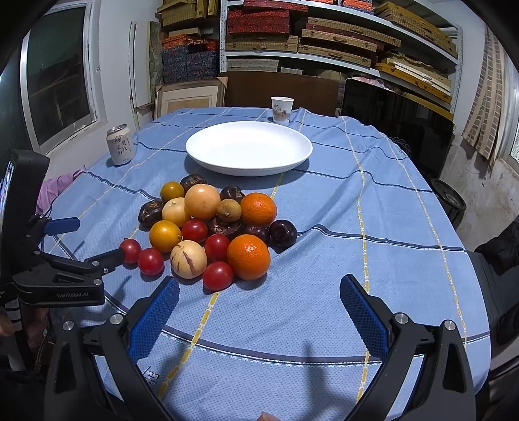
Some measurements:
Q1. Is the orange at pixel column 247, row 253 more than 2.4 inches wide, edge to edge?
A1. no

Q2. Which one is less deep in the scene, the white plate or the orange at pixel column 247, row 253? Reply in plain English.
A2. The orange sits closer.

